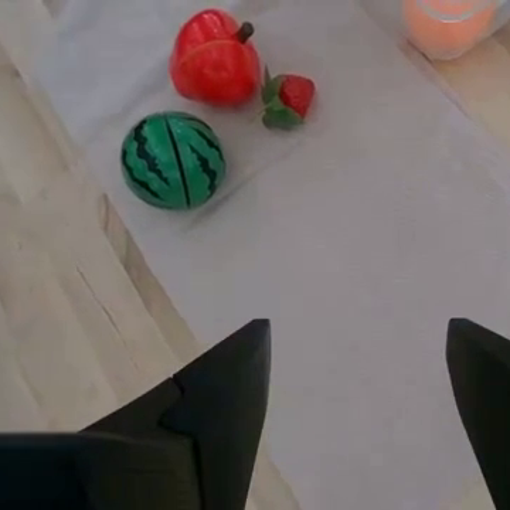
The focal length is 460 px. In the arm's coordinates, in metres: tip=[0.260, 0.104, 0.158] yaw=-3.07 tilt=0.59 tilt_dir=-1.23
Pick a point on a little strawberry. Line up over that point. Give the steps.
Little strawberry: at (291, 97)
Going straight down, the gripper lands at: (390, 347)
Gap right in the image ~ -0.059 m
Gap up in the image ~ 0.158 m
Image right, in the arm's axes = (cos(yaw), sin(yaw)) = (cos(-3.07), sin(-3.07)) = (-0.997, -0.072)
Image up, in the arm's axes = (-sin(yaw), cos(yaw)) = (0.072, -0.997)
Move = gap right * image right + gap up * image up = -0.059 * (-0.997, -0.072) + 0.158 * (0.072, -0.997) = (0.070, -0.153) m
Goal = tip + move = (0.260, 0.104) + (0.070, -0.153) = (0.330, -0.049) m
Length of the move = sqrt(0.070**2 + (-0.153)**2) = 0.168 m
Already lined up (within 0.02 m)? 0.168 >= 0.02, so no
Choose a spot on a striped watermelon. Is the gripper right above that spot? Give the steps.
Striped watermelon: at (174, 160)
Going straight down, the gripper lands at: (390, 347)
Gap right in the image ~ -0.120 m
Gap up in the image ~ 0.106 m
Image right, in the arm's axes = (cos(yaw), sin(yaw)) = (cos(-3.07), sin(-3.07)) = (-0.997, -0.072)
Image up, in the arm's axes = (-sin(yaw), cos(yaw)) = (0.072, -0.997)
Move = gap right * image right + gap up * image up = -0.120 * (-0.997, -0.072) + 0.106 * (0.072, -0.997) = (0.127, -0.097) m
Goal = tip + move = (0.260, 0.104) + (0.127, -0.097) = (0.387, 0.007) m
Length of the move = sqrt(0.127**2 + (-0.097)**2) = 0.160 m
Lined up (within 0.02 m)? 0.160 >= 0.02, so no
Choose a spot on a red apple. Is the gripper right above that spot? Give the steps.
Red apple: at (213, 57)
Going straight down, the gripper lands at: (390, 347)
Gap right in the image ~ -0.104 m
Gap up in the image ~ 0.176 m
Image right, in the arm's axes = (cos(yaw), sin(yaw)) = (cos(-3.07), sin(-3.07)) = (-0.997, -0.072)
Image up, in the arm's axes = (-sin(yaw), cos(yaw)) = (0.072, -0.997)
Move = gap right * image right + gap up * image up = -0.104 * (-0.997, -0.072) + 0.176 * (0.072, -0.997) = (0.116, -0.168) m
Goal = tip + move = (0.260, 0.104) + (0.116, -0.168) = (0.376, -0.064) m
Length of the move = sqrt(0.116**2 + (-0.168)**2) = 0.204 m
Lined up (within 0.02 m)? 0.204 >= 0.02, so no
